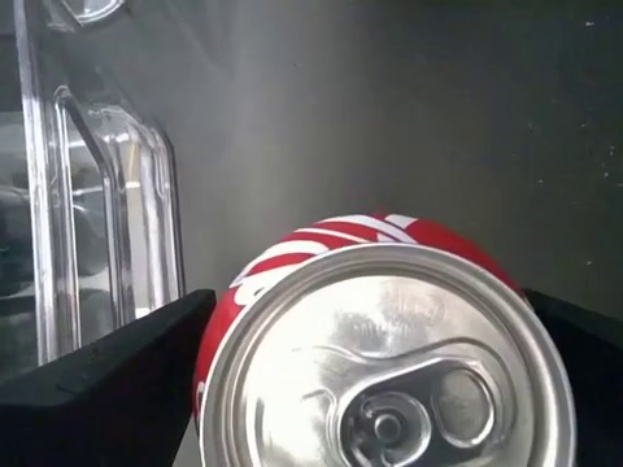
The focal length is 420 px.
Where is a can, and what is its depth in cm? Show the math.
Location: (380, 361)
Endpoints: (203, 340), (550, 340)
Apparent size = 550 − 203 = 347 px
Actual size ≈ 5.7 cm
Distance = focal length × actual size / apparent size = 420 × 5.7 / 347 = 6.9 cm
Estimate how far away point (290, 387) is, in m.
0.066
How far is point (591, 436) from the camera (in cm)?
7.7
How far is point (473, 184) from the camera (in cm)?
18.4
